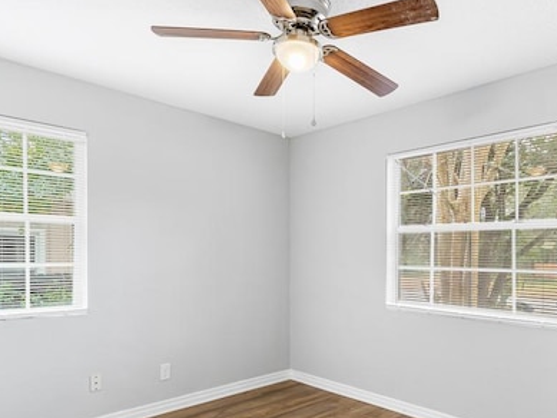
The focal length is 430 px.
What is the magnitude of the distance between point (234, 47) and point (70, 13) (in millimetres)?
850

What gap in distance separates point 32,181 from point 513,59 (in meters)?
3.31

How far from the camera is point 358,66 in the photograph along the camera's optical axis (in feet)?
7.16

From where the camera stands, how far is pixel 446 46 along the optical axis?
101 inches

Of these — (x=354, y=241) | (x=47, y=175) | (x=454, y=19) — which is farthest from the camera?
(x=354, y=241)

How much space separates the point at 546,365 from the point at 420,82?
2.13m

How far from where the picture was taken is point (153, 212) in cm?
367

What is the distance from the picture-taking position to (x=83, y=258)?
333cm

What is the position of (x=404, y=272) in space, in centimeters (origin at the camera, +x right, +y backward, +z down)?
(109, -358, 55)

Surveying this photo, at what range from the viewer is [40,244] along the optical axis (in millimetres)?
3200

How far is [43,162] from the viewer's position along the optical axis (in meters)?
3.27

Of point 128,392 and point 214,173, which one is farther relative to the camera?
point 214,173

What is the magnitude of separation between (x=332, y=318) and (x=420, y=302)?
950mm

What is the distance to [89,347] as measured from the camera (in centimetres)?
326

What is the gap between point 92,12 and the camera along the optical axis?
2455 millimetres

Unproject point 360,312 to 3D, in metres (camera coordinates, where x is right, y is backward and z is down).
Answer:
(0.75, -3.81, 0.95)

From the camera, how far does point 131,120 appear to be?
3624 millimetres

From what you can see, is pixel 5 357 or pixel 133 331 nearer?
pixel 5 357

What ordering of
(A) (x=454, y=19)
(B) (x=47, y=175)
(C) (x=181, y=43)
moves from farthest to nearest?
1. (B) (x=47, y=175)
2. (C) (x=181, y=43)
3. (A) (x=454, y=19)

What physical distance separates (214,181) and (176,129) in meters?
0.54

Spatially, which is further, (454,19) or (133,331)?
(133,331)

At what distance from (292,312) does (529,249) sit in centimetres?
246

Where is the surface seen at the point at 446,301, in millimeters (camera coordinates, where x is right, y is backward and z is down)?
(1339, -3250, 736)
